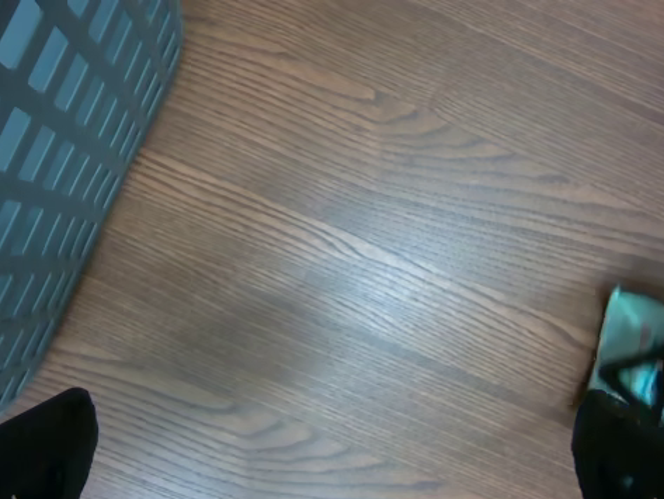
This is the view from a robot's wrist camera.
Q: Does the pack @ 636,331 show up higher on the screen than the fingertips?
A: Yes
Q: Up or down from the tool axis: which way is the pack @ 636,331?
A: Down
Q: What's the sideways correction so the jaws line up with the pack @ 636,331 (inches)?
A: Right 10.4 inches
